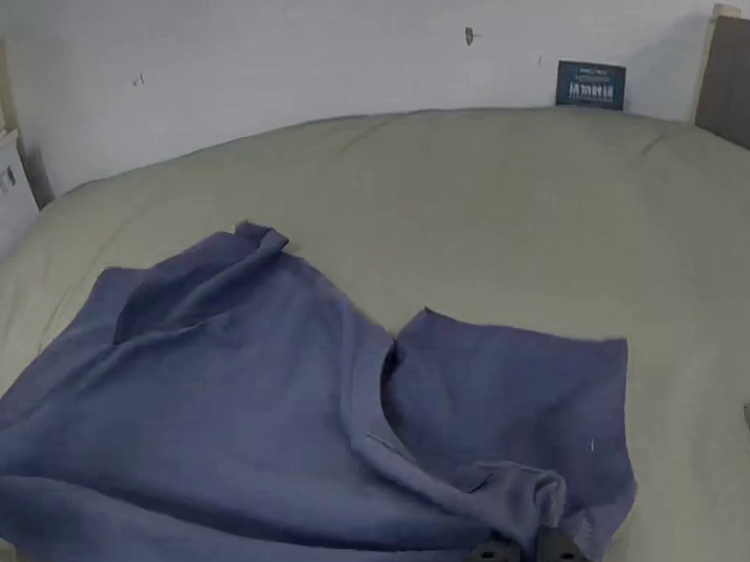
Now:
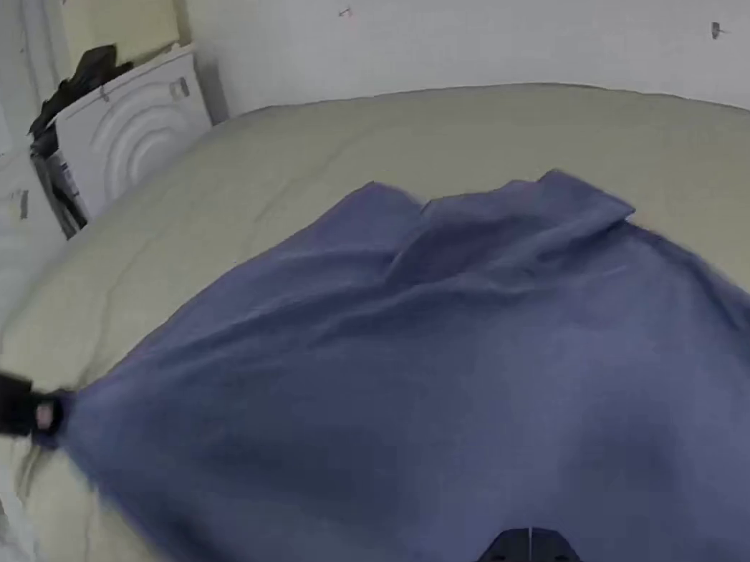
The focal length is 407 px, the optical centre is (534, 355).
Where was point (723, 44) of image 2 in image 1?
[479, 48]
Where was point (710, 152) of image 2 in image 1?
[416, 168]
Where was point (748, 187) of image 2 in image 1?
[432, 197]
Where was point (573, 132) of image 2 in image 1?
[295, 179]
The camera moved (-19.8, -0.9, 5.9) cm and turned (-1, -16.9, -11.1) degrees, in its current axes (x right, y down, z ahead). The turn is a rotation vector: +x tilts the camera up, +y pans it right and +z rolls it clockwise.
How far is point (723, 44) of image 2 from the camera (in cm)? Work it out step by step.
Same point in image 1: (479, 48)
Lens distortion: too large to triangulate
Estimated depth ≈ 70.6 cm
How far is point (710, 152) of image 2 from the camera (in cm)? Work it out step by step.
Same point in image 1: (416, 168)
Lens distortion: too large to triangulate
Estimated depth ≈ 48.6 cm
